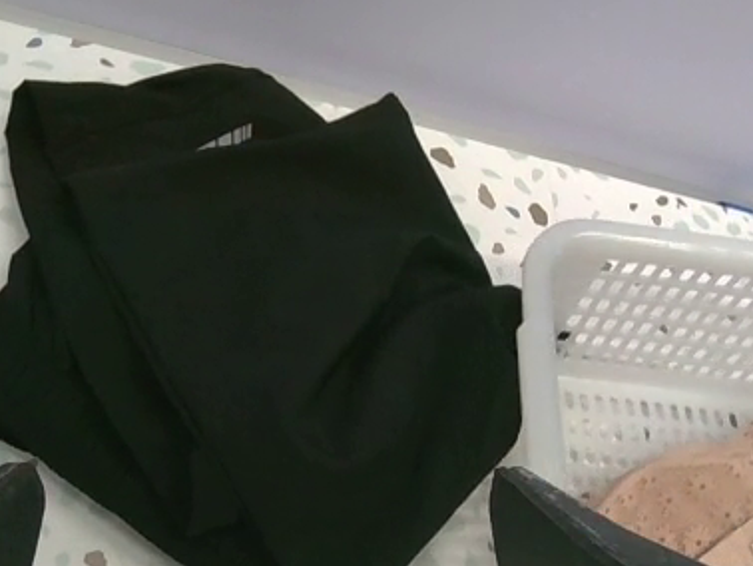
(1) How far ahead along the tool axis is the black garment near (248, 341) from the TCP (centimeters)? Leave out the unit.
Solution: 16.0
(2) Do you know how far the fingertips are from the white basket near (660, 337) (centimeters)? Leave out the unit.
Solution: 38.3
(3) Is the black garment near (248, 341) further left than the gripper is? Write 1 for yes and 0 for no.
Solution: 1
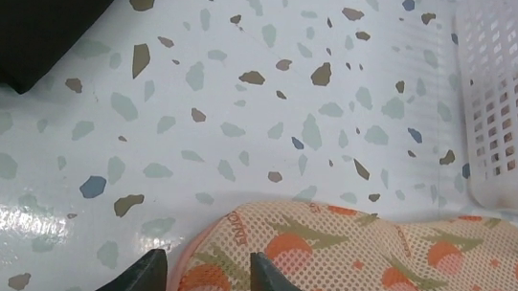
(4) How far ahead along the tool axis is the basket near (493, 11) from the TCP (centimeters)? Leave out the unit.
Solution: 22.8
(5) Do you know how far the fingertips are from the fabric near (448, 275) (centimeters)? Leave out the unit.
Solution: 16.8
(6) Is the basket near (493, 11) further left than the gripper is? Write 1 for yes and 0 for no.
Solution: 0
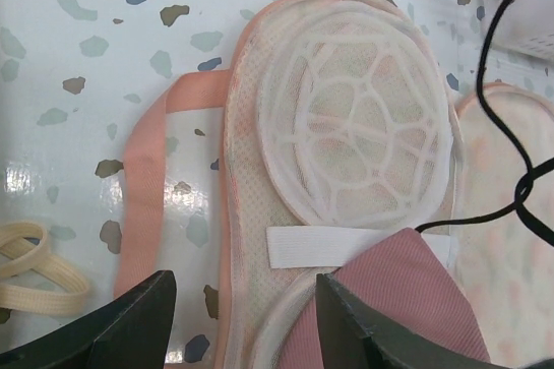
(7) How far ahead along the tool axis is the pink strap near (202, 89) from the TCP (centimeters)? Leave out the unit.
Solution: 12.1
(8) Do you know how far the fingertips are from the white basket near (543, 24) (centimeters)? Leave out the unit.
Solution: 31.0
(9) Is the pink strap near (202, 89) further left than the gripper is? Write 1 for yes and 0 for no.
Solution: 1
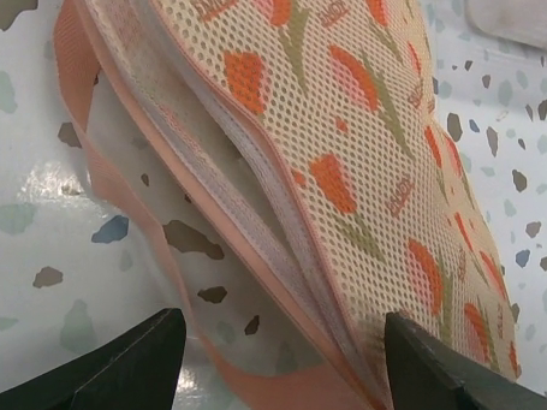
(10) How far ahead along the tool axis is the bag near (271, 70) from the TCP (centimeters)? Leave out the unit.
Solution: 6.9
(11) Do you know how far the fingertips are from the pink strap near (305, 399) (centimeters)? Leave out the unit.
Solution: 6.2
